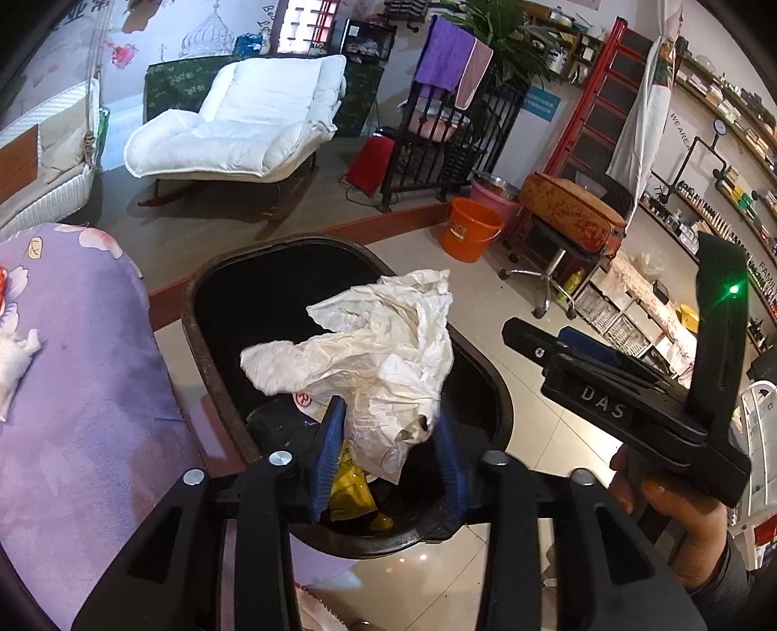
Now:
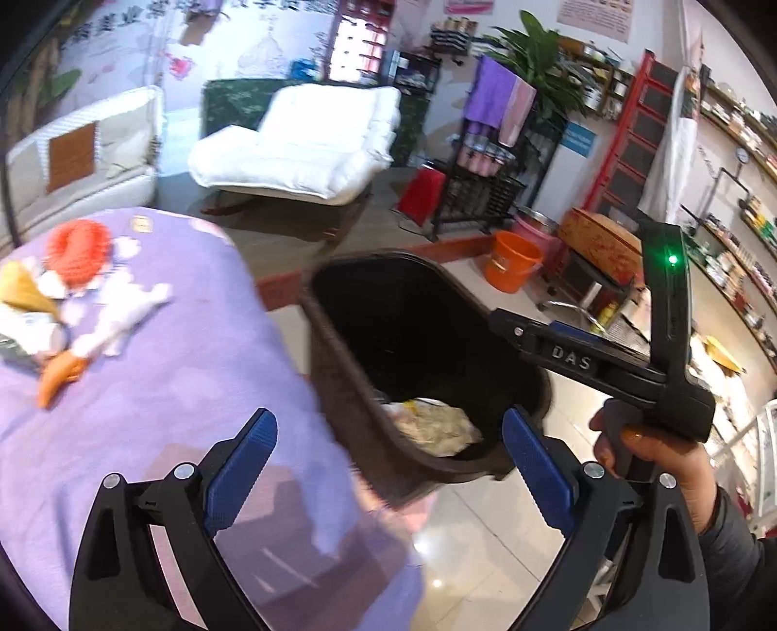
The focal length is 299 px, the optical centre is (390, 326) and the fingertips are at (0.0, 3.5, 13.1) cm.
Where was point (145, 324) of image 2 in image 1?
[25, 378]
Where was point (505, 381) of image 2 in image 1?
[453, 388]
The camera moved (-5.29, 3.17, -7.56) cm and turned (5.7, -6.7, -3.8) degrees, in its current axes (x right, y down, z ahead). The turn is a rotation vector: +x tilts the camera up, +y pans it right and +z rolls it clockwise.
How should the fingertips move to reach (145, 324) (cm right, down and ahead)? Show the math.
Same point in image 1: (25, 378)
Lens distortion: too large to triangulate
Depth ≈ 18.0 cm
Right of the camera ≈ -19.6 cm
Down from the camera ≈ -0.2 cm
Offset = (right, down, depth) - fingertips = (-19.6, -0.2, 18.0) - (0.0, 3.5, 13.1) = (-19.6, -3.7, 4.9) cm
If I closed now, would that point be between the fingertips? no
